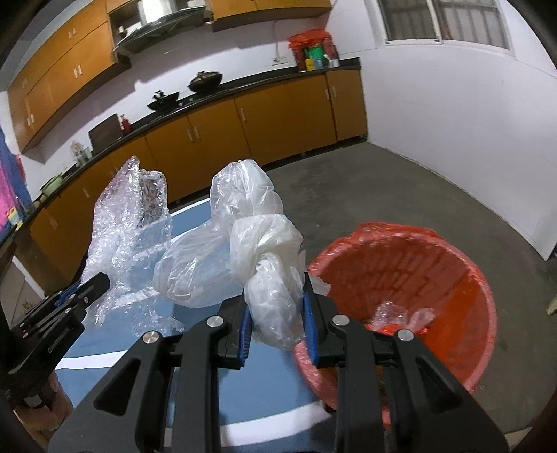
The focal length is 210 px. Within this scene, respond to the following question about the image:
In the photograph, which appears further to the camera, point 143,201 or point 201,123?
point 201,123

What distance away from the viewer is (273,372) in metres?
0.185

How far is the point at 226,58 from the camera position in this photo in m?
1.546

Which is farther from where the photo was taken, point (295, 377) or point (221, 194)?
point (295, 377)

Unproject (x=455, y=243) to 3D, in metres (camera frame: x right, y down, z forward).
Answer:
(0.850, 0.077, 0.769)

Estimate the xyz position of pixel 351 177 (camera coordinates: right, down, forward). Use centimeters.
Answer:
(51.2, -35.0, 142.6)

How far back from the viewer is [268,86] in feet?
4.541

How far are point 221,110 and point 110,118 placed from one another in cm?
127.2

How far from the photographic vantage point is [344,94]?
154.6 cm

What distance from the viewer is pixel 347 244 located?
303mm

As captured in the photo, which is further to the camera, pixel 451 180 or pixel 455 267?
pixel 451 180

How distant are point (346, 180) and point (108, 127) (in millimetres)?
2275

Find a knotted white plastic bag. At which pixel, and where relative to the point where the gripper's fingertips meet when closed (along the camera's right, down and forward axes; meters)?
(264, 251), offset (-0.008, -0.025, -0.029)

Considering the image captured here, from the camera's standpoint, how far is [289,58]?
169.4cm

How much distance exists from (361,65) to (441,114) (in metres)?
0.894

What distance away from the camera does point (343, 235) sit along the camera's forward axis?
102.1 centimetres

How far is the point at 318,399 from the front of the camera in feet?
0.502

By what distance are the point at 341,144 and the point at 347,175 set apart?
66.4cm

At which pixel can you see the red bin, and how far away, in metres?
[417, 275], 0.303 metres
